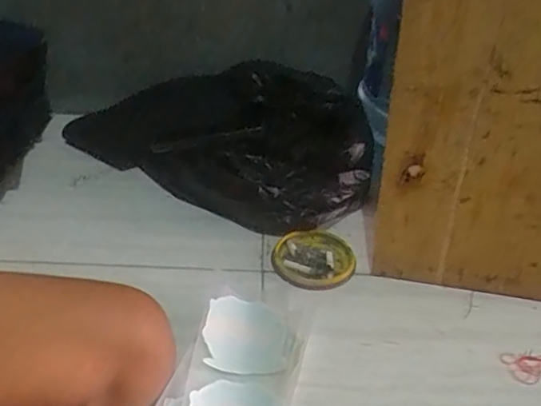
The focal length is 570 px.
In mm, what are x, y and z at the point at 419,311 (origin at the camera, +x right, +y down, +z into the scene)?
(169, 123, 651)

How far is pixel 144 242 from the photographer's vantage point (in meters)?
0.725

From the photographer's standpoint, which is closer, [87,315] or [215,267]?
[87,315]

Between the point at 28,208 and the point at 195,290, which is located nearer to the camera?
the point at 195,290

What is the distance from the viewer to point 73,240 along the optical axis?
28.97 inches

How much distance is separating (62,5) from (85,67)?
0.362ft

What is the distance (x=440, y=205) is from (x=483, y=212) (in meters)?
0.052

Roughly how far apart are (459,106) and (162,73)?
528mm

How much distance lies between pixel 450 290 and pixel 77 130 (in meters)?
0.639

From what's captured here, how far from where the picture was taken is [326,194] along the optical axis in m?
0.746

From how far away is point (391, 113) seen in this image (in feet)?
2.394

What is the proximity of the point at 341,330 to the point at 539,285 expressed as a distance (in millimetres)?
246

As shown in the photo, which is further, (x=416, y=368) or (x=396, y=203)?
(x=396, y=203)

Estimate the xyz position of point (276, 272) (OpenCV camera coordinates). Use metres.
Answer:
(0.007, 0.084, 0.695)

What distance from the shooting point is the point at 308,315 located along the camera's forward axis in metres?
0.637

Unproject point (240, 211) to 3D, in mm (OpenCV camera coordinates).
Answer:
(-40, 11, 767)

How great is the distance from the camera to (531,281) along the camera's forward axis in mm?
670

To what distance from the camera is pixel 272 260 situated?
2.328ft

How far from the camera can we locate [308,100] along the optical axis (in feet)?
2.991

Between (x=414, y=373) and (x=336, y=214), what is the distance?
244mm

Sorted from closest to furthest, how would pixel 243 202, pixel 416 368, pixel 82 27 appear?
pixel 416 368, pixel 243 202, pixel 82 27

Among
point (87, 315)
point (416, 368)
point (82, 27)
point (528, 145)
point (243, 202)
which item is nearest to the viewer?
point (87, 315)

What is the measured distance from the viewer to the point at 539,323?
647 mm
